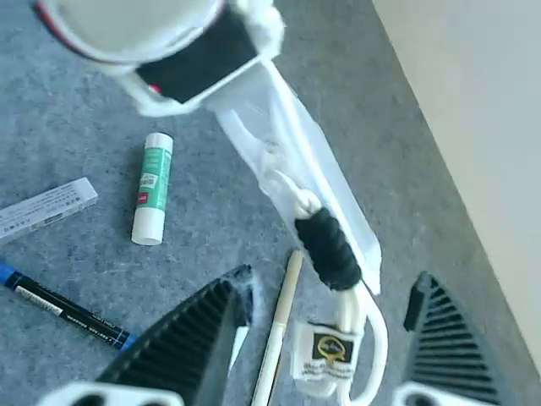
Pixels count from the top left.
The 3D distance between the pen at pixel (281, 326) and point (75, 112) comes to 0.217 m.
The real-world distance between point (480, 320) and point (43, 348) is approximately 0.405 m.
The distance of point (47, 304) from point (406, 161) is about 0.366 m.
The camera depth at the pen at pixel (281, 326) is 0.292 m.
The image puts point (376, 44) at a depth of 0.485 m.
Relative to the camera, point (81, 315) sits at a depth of 0.227 m.
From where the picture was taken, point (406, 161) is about 0.435 m away.
